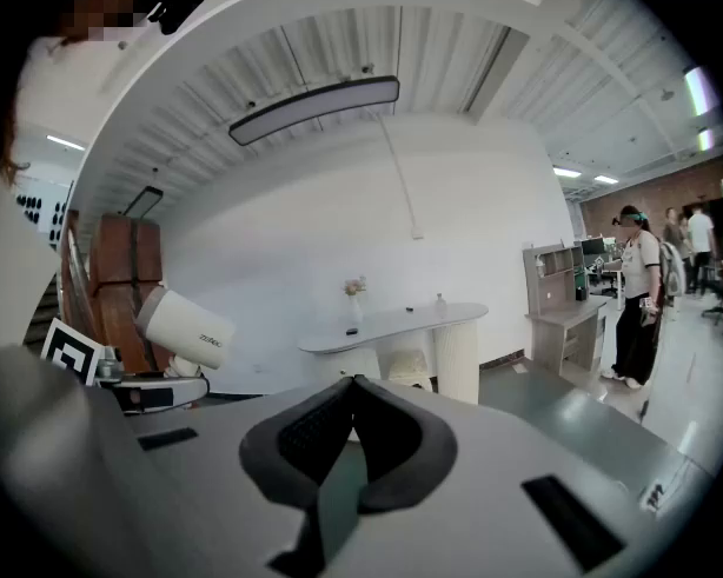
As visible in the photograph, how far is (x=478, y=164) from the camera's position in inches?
50.76

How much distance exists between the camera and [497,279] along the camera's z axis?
1340 mm

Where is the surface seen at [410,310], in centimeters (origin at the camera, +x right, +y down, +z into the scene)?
(35.8, 15.6, 127.1)

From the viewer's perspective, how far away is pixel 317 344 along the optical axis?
3.054 feet

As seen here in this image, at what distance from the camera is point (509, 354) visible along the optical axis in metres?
1.360

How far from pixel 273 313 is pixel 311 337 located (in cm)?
62.3

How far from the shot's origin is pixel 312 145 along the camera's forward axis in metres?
1.372

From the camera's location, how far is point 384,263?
1.398 meters

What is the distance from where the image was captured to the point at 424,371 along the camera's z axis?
106.6cm

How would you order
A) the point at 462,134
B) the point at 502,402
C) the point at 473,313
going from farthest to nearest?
the point at 462,134 > the point at 502,402 > the point at 473,313

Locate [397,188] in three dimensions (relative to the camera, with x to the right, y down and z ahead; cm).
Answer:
(30.3, -83.7, 135.5)

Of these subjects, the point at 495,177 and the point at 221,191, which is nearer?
the point at 495,177

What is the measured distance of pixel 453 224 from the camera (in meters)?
1.343

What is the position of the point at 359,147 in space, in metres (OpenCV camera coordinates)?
(-0.010, -1.275, 1.350)

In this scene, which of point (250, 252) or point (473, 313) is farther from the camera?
point (250, 252)

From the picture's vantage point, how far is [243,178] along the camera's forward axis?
56.17 inches

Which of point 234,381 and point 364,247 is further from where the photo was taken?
point 234,381

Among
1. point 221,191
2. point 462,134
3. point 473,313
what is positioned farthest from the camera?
point 221,191

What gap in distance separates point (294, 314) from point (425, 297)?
110.3cm

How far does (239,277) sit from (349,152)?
153.5cm

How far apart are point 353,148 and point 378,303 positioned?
1.395 m

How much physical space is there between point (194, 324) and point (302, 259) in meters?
1.341

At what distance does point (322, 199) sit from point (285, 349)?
1358 millimetres
